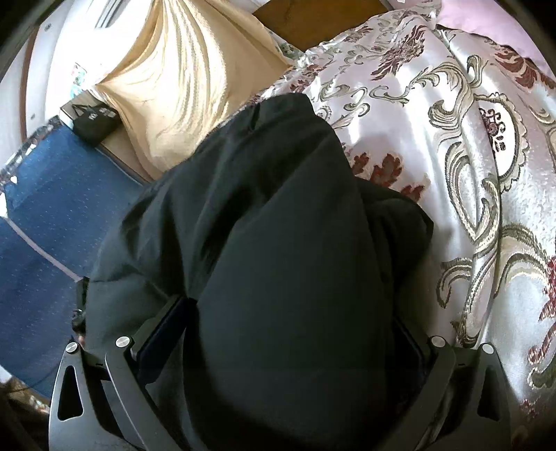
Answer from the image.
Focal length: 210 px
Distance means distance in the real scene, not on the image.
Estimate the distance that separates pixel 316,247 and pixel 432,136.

0.113 metres

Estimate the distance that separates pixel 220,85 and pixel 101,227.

0.989 metres

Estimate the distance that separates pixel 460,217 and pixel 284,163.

0.094 metres

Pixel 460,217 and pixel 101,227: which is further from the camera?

pixel 101,227

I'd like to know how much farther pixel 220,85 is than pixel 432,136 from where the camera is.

0.771 metres

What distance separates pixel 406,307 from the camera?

0.085 metres

